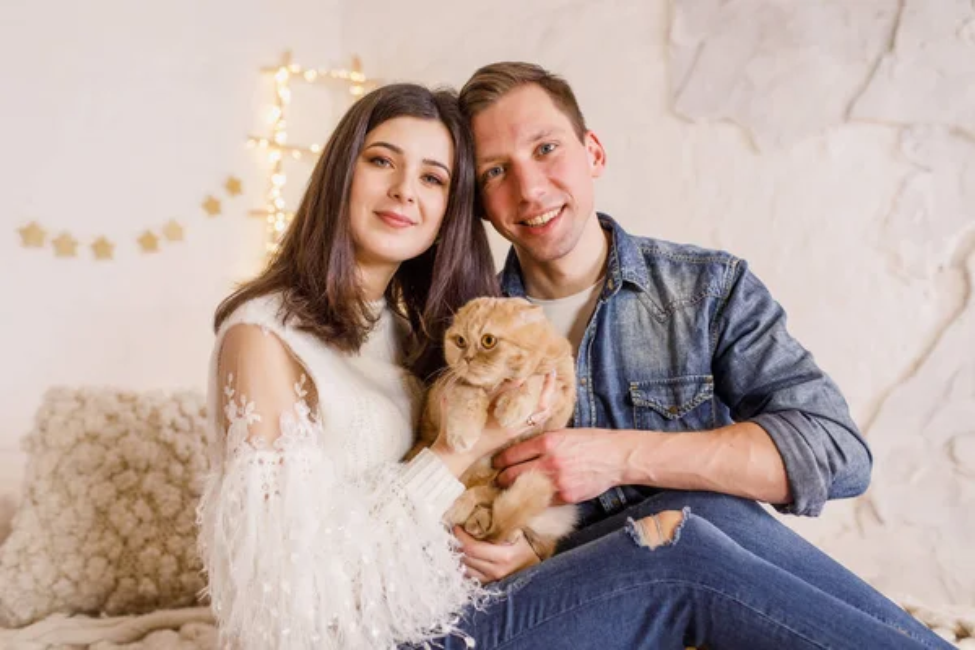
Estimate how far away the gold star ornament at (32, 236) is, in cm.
252.3
